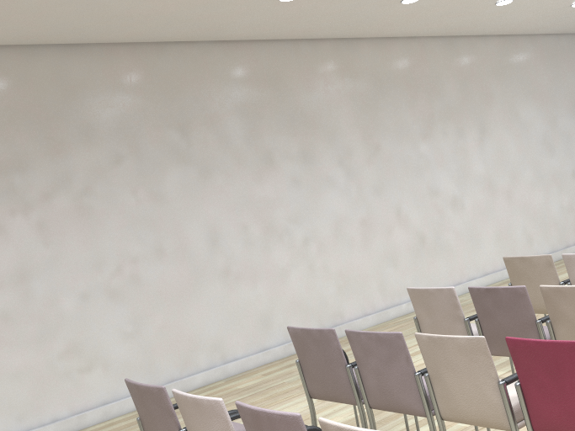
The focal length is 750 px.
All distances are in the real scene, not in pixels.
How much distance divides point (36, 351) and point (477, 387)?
4067 millimetres

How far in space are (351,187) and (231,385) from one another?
9.81 feet

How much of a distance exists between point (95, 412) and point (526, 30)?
8434 millimetres

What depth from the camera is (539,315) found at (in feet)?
26.9

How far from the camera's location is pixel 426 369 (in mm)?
4303

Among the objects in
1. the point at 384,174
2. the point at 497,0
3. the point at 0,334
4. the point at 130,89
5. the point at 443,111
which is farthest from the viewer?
the point at 443,111

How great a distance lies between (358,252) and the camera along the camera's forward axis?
910 centimetres

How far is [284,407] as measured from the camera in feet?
20.6

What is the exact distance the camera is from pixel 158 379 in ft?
23.7

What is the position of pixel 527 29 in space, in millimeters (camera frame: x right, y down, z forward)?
(3544, -2767, 11269)

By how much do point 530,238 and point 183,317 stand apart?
20.1 feet

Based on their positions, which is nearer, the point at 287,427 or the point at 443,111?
the point at 287,427

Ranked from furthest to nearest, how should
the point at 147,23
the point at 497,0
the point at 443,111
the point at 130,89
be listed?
the point at 443,111 → the point at 497,0 → the point at 130,89 → the point at 147,23

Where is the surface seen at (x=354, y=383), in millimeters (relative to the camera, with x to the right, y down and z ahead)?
(412, 1037, 4701)

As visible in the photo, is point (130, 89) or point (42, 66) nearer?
point (42, 66)

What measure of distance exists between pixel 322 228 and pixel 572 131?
18.9 feet

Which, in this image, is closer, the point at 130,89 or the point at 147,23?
the point at 147,23

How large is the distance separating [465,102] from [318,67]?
9.13 ft

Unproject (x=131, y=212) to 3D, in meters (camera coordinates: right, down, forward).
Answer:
(-1.52, -0.03, 7.19)

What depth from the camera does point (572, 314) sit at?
484 cm

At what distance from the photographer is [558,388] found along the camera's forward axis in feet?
11.8

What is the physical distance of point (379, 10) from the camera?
8030mm

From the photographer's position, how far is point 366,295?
912 centimetres
